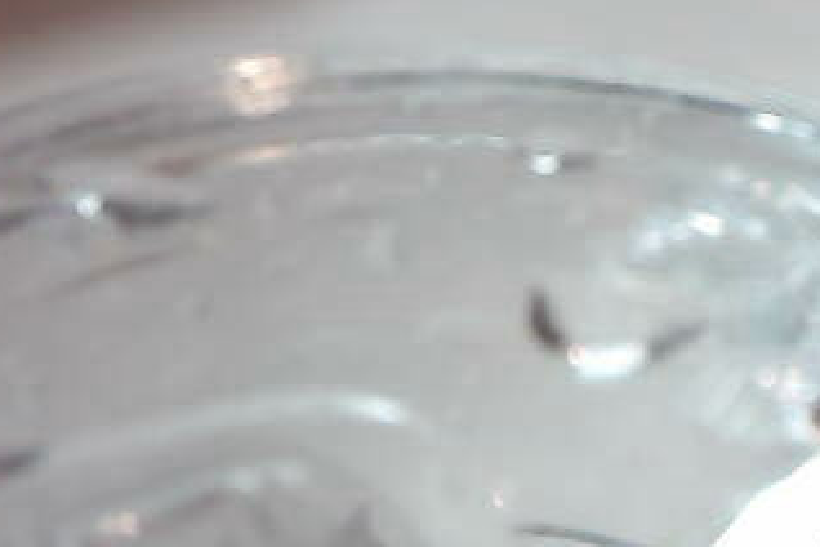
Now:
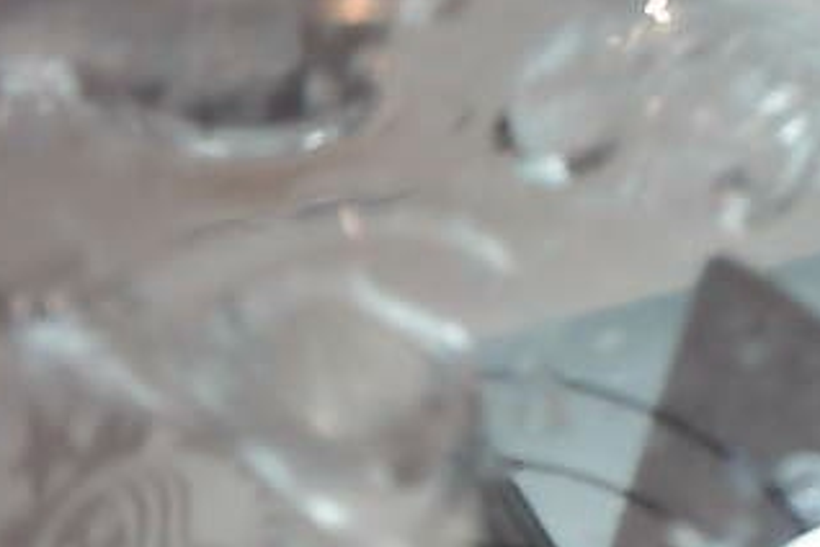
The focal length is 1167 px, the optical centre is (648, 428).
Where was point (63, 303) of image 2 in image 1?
out of view
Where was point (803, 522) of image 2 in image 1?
out of view
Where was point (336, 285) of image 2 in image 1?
out of view
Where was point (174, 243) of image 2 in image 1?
out of view
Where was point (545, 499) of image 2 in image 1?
out of view
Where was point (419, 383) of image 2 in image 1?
out of view
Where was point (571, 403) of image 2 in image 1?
out of view
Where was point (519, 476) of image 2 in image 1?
out of view
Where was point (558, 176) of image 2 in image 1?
out of view
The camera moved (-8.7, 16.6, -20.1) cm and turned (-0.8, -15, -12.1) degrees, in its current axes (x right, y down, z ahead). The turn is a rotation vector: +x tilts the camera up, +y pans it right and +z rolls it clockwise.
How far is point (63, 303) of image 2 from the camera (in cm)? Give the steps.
Same point in image 1: out of view, so can't triangulate
Depth by eye ≈ 24.8 cm
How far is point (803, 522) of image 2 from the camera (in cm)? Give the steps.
Same point in image 1: out of view, so can't triangulate
Depth by eye ≈ 22.0 cm
